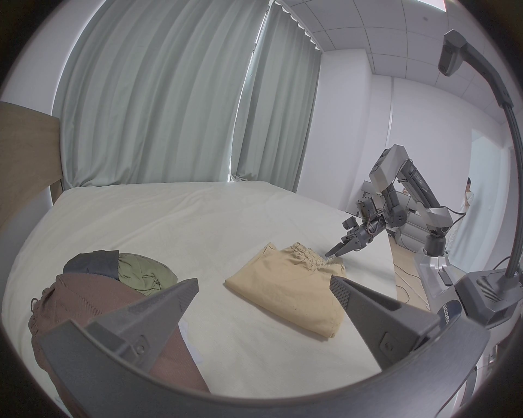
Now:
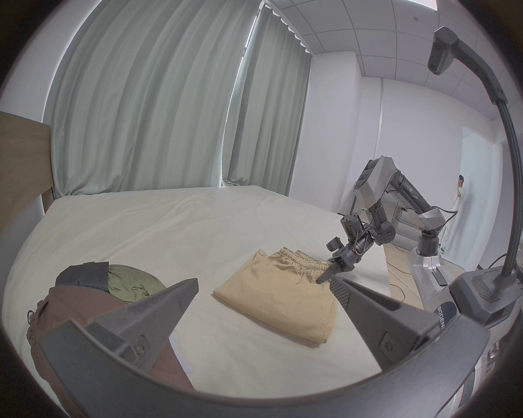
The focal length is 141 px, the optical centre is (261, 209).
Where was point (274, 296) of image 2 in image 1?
[285, 288]
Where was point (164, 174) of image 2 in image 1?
[173, 167]
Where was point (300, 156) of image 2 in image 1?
[309, 153]
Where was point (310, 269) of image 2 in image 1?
[320, 267]
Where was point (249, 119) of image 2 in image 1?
[258, 114]
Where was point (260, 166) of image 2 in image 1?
[269, 162]
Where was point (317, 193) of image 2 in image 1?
[325, 191]
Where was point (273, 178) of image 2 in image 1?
[282, 175]
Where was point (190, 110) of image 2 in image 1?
[200, 105]
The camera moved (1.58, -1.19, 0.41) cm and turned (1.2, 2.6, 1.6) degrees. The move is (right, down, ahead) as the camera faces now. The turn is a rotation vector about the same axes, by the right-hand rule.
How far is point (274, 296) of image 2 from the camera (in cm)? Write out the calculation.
Match in image 1: (285, 288)
Lens distortion: too large to triangulate
Depth by eye: about 25.5 cm
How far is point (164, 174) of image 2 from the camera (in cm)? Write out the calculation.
Match in image 1: (173, 167)
Lens distortion: too large to triangulate
Depth by eye: about 99.6 cm
